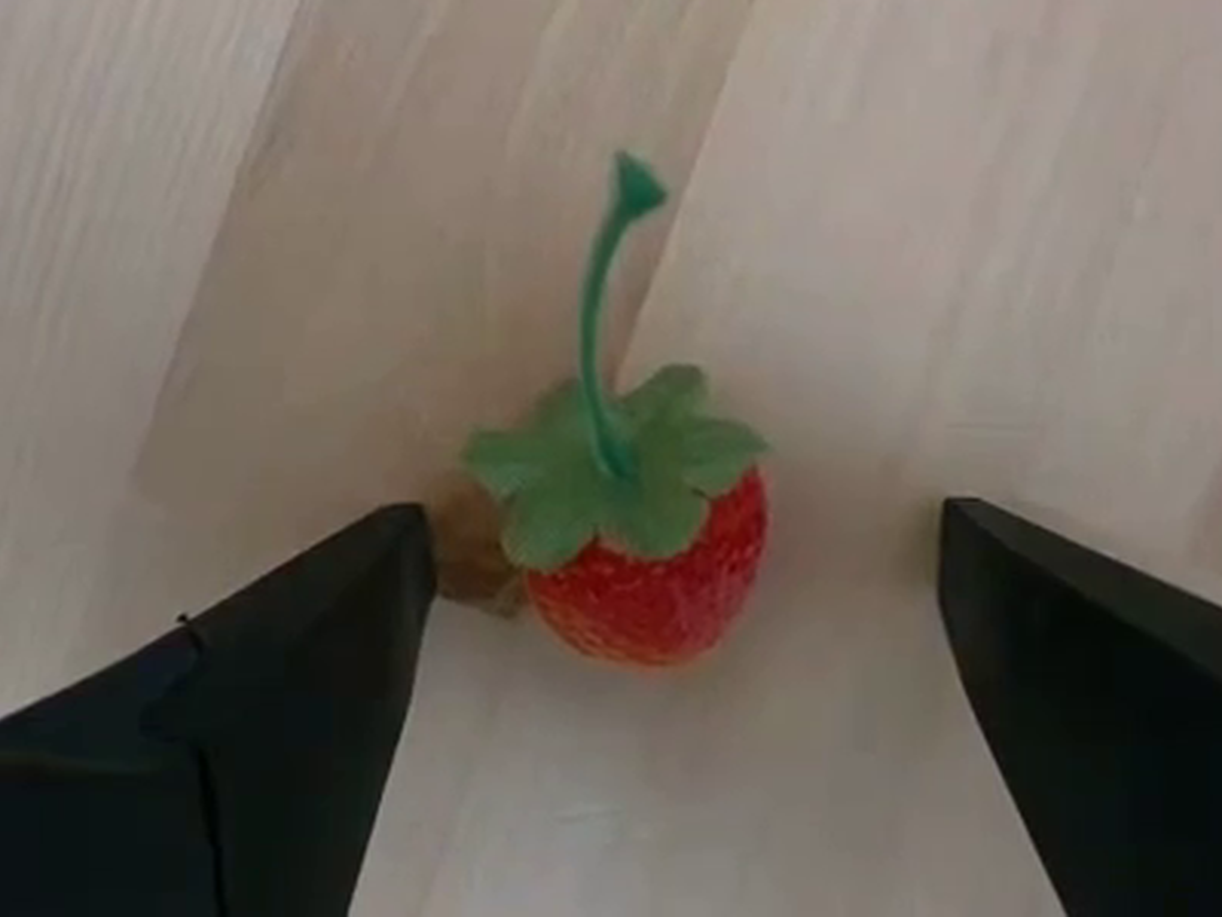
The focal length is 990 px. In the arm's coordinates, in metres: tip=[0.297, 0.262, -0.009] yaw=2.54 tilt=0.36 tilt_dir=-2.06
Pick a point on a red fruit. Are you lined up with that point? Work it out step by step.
Red fruit: pixel (643, 612)
Spot straight below the gripper: (677, 541)
Gap right in the image ≈ -0.004 m
Gap up in the image ≈ -0.003 m
Image right, in the arm's axes = (cos(yaw), sin(yaw)) = (cos(2.54), sin(2.54)) = (-0.824, 0.566)
Image up, in the arm's axes = (-sin(yaw), cos(yaw)) = (-0.566, -0.824)
Move = gap right × image right + gap up × image up = -0.004 × (-0.824, 0.566) + (-0.003) × (-0.566, -0.824) = (0.005, 0.000) m
New position = tip + move = (0.297, 0.262) + (0.005, 0.000) = (0.302, 0.262) m
Distance to move = √(0.005² + 0.000²) = 0.005 m
Lined up (within 0.02 m)? 0.005 < 0.02, so yes
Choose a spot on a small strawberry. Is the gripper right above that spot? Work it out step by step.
Small strawberry: pixel (621, 478)
Spot straight below the gripper: (677, 541)
Gap right in the image ≈ -0.006 m
Gap up in the image ≈ 0.009 m
Image right, in the arm's axes = (cos(yaw), sin(yaw)) = (cos(2.54), sin(2.54)) = (-0.824, 0.566)
Image up, in the arm's axes = (-sin(yaw), cos(yaw)) = (-0.566, -0.824)
Move = gap right × image right + gap up × image up = -0.006 × (-0.824, 0.566) + 0.009 × (-0.566, -0.824) = (0.000, -0.011) m
New position = tip + move = (0.297, 0.262) + (0.000, -0.011) = (0.297, 0.251) m
Distance to move = √(0.000² + (-0.011)²) = 0.011 m
Lined up (within 0.02 m)? 0.011 < 0.02, so yes
